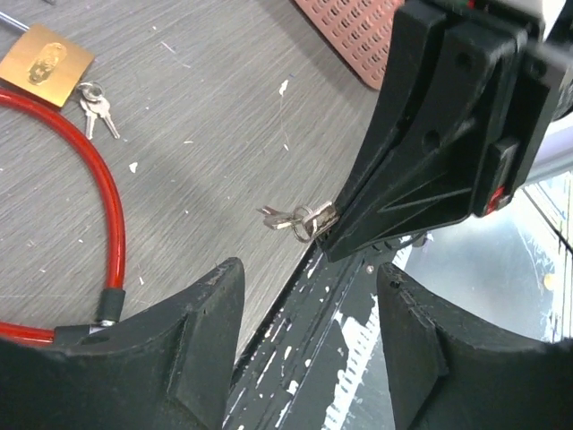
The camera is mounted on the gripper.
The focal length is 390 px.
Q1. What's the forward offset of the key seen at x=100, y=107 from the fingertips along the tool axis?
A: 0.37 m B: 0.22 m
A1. B: 0.22 m

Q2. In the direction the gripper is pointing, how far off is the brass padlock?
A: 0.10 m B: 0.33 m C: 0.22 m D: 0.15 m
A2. C: 0.22 m

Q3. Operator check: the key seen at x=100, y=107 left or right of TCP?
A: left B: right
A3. A: left

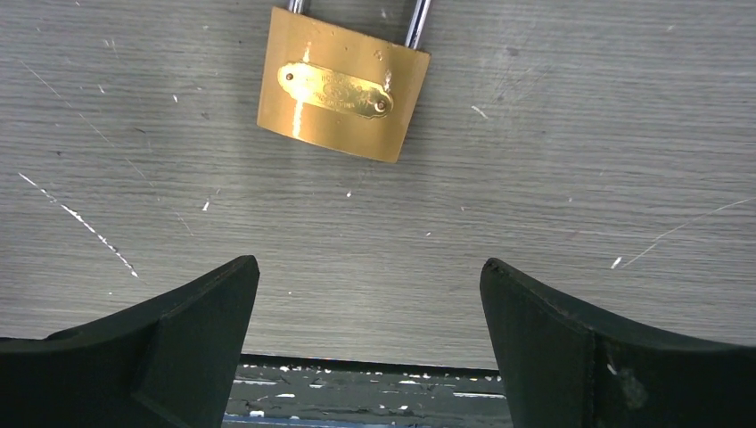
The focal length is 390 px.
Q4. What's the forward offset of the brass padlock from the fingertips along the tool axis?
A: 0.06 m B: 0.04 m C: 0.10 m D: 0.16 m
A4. A: 0.06 m

